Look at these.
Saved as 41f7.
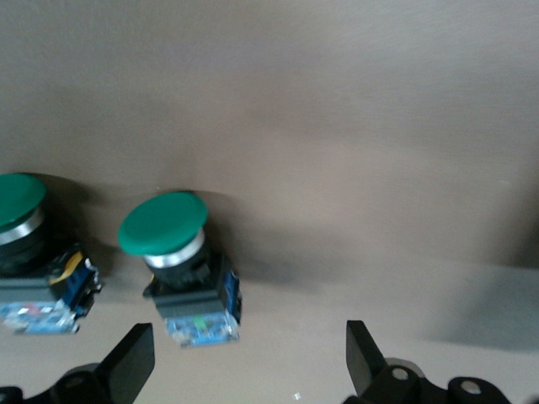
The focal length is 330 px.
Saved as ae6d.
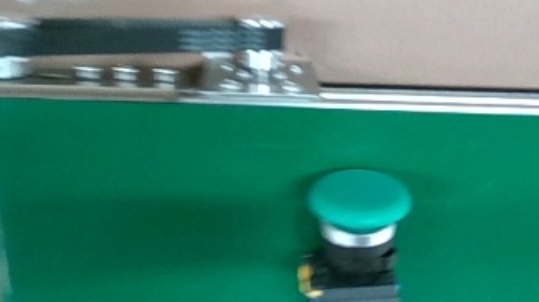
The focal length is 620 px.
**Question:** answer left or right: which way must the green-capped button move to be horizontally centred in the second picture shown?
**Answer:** left

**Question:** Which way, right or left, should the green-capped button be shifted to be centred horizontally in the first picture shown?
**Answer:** right

